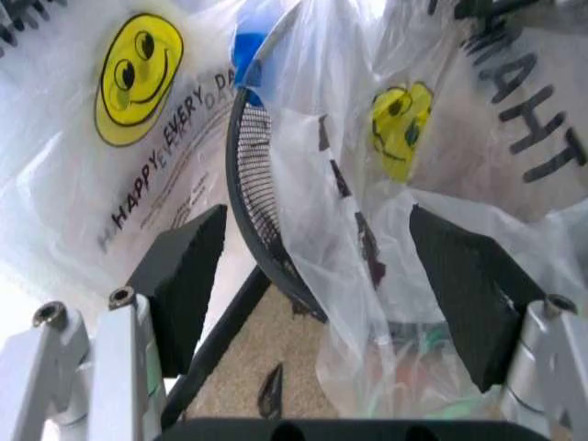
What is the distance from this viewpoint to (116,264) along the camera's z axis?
0.283 m

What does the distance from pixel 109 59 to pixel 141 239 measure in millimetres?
131

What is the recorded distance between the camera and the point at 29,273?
22.3 cm

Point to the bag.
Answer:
[431, 138]

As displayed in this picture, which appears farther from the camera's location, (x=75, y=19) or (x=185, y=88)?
(x=185, y=88)

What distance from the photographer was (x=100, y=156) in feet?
0.862

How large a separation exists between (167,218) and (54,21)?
16.3 cm

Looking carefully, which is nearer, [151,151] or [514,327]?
[514,327]

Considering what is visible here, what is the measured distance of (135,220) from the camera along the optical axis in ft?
0.983

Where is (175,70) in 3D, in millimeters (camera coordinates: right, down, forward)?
(-127, -123, 323)

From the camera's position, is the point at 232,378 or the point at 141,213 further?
the point at 232,378

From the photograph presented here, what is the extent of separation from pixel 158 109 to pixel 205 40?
7.3cm

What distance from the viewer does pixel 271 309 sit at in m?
0.553

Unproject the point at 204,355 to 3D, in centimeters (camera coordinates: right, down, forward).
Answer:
(-15.3, 17.6, 52.2)

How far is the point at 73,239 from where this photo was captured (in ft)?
0.815

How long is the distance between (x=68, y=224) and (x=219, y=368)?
0.359m

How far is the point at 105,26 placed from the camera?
0.261 m

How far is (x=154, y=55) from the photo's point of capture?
1.001 feet
